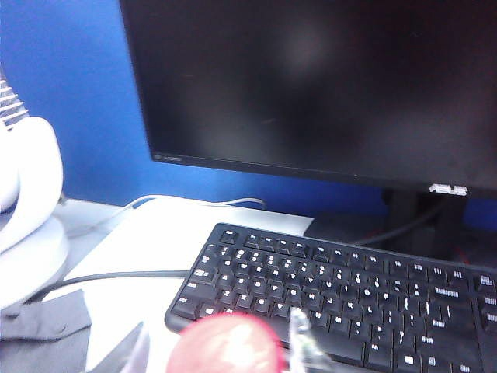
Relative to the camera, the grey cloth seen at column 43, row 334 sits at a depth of 34.2 cm.
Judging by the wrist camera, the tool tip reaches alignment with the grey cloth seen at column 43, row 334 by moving down.
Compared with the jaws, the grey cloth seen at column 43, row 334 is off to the left.
